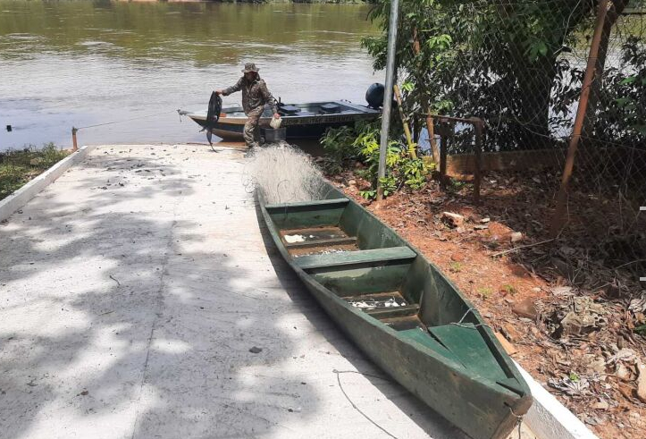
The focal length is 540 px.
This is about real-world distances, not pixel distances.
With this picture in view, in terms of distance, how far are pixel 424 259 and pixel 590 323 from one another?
124cm

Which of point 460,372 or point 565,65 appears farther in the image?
point 565,65

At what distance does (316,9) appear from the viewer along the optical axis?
2442 inches

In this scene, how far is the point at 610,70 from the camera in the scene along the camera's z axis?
17.6 feet

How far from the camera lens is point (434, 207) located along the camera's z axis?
639 cm

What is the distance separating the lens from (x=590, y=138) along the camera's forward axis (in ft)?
18.2

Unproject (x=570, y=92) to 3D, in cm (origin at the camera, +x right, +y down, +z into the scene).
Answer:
(293, -150, 636)

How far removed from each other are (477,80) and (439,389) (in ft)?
16.8

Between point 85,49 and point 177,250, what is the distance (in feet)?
85.2

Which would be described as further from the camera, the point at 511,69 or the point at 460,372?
the point at 511,69

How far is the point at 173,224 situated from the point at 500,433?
4.62 metres

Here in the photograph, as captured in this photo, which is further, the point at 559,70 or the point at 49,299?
the point at 559,70

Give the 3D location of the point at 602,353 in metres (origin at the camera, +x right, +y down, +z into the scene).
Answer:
(1.81, 0.87, 3.48)

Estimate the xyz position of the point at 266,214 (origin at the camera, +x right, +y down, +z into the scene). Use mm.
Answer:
(-583, -55, 5546)

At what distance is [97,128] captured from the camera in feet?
47.4

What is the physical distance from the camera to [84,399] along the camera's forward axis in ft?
11.0

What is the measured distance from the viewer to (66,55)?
25440mm

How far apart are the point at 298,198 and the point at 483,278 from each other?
9.25 ft

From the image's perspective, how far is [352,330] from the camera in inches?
146

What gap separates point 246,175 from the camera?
845 centimetres

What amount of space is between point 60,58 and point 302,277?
81.9 feet

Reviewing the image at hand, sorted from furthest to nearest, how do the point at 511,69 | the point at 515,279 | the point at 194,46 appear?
the point at 194,46, the point at 511,69, the point at 515,279

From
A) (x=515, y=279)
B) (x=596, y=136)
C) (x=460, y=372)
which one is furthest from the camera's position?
(x=596, y=136)
